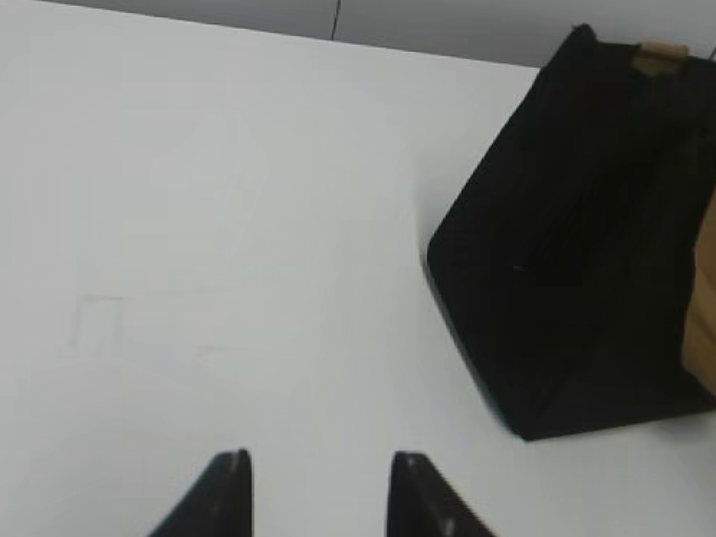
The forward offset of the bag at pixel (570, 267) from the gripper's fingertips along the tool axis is 27 cm.
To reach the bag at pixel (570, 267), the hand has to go right.
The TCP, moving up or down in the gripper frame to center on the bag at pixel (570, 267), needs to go 4 cm down.
